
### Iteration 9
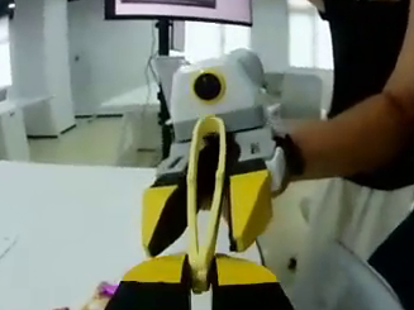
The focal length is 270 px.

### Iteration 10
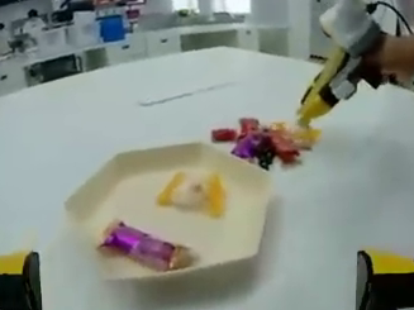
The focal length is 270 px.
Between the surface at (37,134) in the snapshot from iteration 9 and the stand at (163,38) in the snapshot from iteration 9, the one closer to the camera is the stand at (163,38) in the snapshot from iteration 9.
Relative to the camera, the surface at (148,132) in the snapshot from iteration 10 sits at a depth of 475 mm.
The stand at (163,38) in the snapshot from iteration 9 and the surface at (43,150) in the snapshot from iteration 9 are 3028 mm apart.
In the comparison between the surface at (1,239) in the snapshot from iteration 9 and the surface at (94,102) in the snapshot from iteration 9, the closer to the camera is the surface at (1,239) in the snapshot from iteration 9.
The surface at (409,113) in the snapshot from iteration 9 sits 280 mm from the camera.
